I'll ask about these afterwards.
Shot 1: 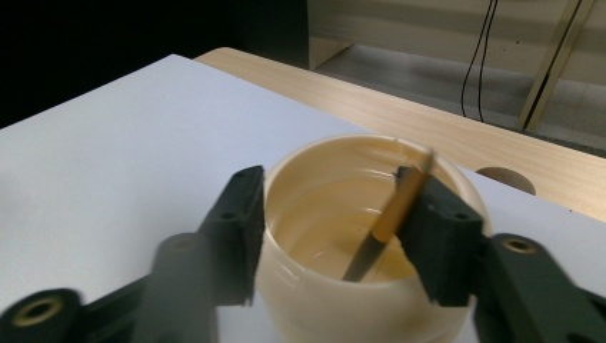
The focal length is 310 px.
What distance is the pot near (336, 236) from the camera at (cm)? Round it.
roughly 19 centimeters

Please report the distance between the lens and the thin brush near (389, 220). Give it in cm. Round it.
roughly 9 centimeters

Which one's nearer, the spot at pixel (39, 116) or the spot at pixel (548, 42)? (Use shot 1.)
the spot at pixel (39, 116)

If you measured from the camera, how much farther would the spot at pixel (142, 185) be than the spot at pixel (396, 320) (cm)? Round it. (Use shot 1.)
roughly 20 centimeters

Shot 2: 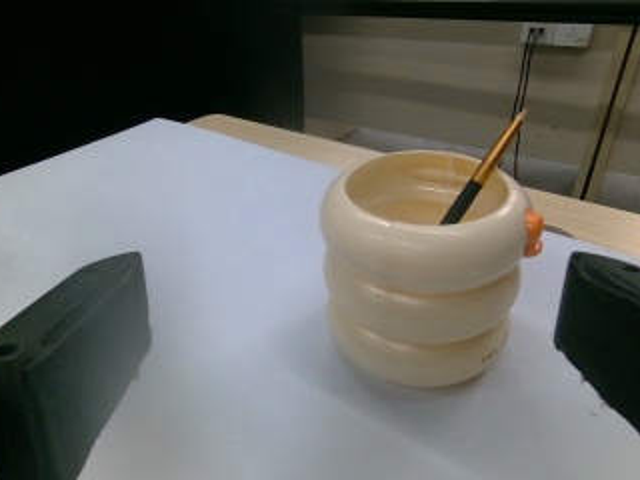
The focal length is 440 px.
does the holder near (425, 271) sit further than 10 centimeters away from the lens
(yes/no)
yes

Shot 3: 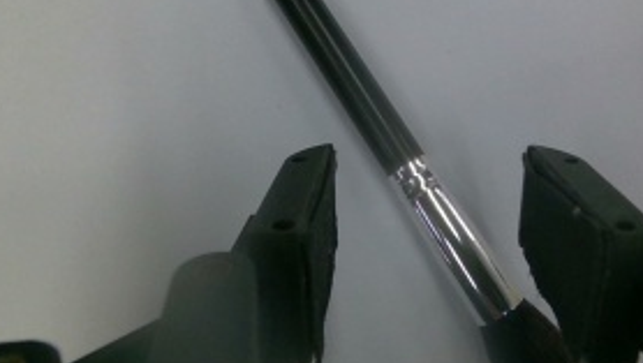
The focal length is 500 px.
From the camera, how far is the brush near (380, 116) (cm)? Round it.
roughly 13 centimeters

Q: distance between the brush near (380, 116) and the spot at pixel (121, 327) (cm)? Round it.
roughly 9 centimeters

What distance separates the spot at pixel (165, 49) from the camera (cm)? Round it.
roughly 16 centimeters

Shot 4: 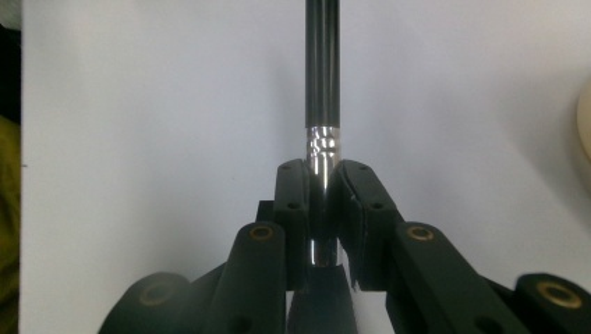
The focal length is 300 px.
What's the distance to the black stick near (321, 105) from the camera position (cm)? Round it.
roughly 9 centimeters

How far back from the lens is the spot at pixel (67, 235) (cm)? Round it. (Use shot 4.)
roughly 17 centimeters

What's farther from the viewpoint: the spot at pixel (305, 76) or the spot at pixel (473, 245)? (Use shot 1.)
the spot at pixel (305, 76)

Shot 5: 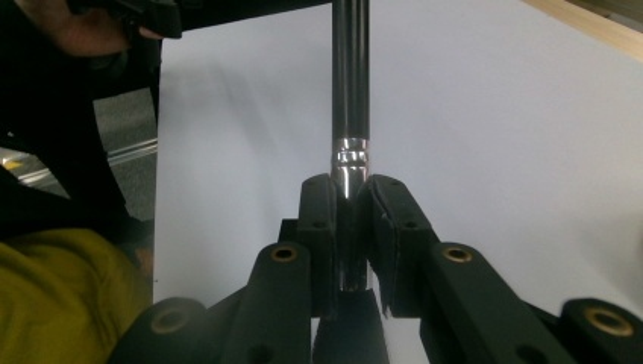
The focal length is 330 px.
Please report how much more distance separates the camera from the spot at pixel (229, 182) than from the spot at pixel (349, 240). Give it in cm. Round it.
roughly 20 centimeters

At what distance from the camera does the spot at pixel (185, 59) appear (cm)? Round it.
roughly 44 centimeters

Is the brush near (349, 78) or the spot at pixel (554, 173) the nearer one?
the brush near (349, 78)

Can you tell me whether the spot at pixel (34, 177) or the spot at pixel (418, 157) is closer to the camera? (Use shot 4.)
the spot at pixel (418, 157)

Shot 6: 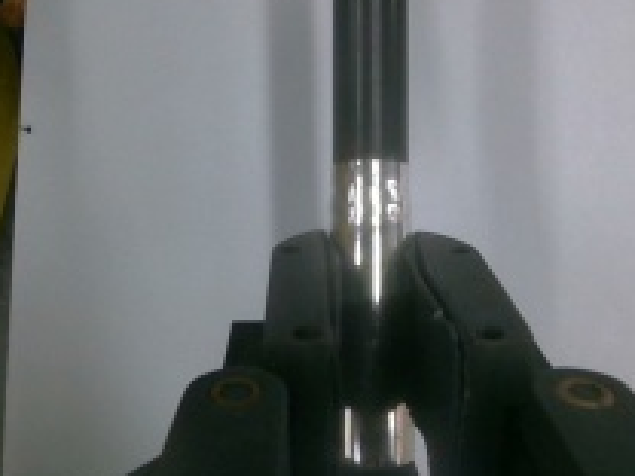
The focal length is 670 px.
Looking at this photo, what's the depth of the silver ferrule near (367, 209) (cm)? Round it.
roughly 10 centimeters

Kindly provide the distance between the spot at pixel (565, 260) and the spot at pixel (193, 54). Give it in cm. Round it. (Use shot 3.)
roughly 12 centimeters

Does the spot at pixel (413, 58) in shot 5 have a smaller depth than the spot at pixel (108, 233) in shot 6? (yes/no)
no

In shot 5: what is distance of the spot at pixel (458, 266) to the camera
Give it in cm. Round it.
roughly 6 centimeters

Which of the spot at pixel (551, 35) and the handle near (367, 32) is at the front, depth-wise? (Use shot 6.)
the handle near (367, 32)

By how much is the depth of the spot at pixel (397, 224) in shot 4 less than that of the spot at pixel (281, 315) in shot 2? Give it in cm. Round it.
21 centimeters

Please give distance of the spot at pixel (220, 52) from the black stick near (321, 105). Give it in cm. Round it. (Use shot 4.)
roughly 14 centimeters

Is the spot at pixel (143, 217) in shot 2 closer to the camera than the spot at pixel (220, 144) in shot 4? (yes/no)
no

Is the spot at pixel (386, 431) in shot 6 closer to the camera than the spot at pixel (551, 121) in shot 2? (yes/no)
yes

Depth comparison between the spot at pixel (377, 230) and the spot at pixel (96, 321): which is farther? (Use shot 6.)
the spot at pixel (96, 321)

